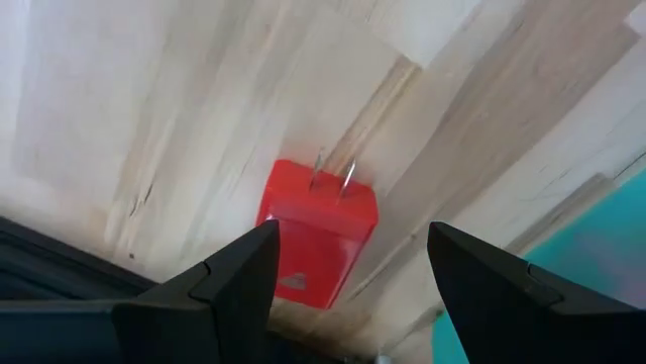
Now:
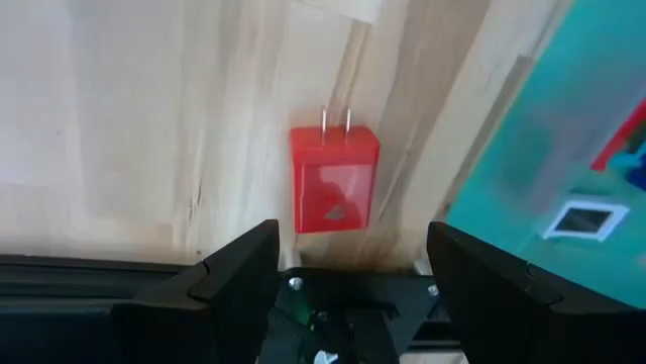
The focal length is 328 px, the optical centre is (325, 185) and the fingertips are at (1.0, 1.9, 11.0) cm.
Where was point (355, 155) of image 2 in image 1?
[344, 219]
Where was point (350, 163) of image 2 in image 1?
[334, 228]
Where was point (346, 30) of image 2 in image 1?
[388, 63]
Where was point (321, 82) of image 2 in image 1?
[333, 116]
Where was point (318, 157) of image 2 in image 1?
[297, 205]
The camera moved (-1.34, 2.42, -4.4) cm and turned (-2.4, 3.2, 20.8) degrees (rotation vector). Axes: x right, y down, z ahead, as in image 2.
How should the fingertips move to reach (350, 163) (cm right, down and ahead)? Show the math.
Same point in image 1: (334, 228)
Lens distortion: small
Corrected for the turn = (334, 228) rotated by (2.4, -3.2, -20.8) degrees = (328, 212)
Shift in y = 212 − 163 = 49 px
Pixels from centre = 212 − 185 = 27 px
Depth = (focal length × move down − pixels from centre × move ahead) ÷ shift = (328 × 2.42 − 27 × (-4.4)) ÷ 49 = (793.76 − (-118.8)) ÷ 49 = 912.56 ÷ 49 = 18.6 cm
Right of the camera = (x − centre x) × depth ÷ focal length = (350 − 325) × 18.6 ÷ 328 = 1.4 cm
Down from the camera = (y − centre y) × depth ÷ focal length = (163 − 185) × 18.6 ÷ 328 = -1.2 cm
From the fingertips = (right, down, depth) − fingertips = (1.4, -1.2, 18.6) − (1.0, 1.9, 11.0) = (0.4, -3.1, 7.6) cm
Would closing now pinch that exact spot? no
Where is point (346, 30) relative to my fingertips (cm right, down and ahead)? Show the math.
Same point in image 1: (388, 63)
Lens distortion: small
Corrected for the turn = (388, 63) rotated by (2.4, -3.2, -20.8) degrees = (320, 37)
Shift in x = 320 − 346 = -26 px
Pixels from centre = 320 − 325 = -5 px
Depth = (focal length × move right − pixels from centre × move ahead) ÷ shift = (328 × (-1.34) − (-5) × (-4.4)) ÷ (-26) = (-439.52 − 22) ÷ (-26) = -461.52 ÷ (-26) = 17.8 cm
Right of the camera = (x − centre x) × depth ÷ focal length = (346 − 325) × 17.8 ÷ 328 = 1.1 cm
Down from the camera = (y − centre y) × depth ÷ focal length = (30 − 185) × 17.8 ÷ 328 = -8.4 cm
From the fingertips = (right, down, depth) − fingertips = (1.1, -8.4, 17.8) − (1.0, 1.9, 11.0) = (0.1, -10.3, 6.8) cm
Would closing now pinch that exact spot? no
